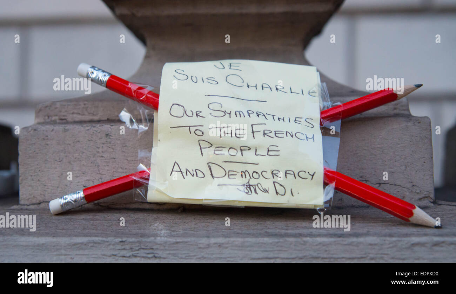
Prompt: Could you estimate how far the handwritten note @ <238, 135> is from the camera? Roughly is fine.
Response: 17 centimeters

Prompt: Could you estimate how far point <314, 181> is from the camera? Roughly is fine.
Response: 16 centimeters

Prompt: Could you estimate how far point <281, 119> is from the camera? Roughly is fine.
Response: 17 centimeters

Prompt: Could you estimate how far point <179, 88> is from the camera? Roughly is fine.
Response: 17 centimeters

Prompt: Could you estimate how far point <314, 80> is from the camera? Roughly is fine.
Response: 18 centimeters

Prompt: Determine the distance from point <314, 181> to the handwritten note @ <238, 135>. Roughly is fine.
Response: 4 centimeters

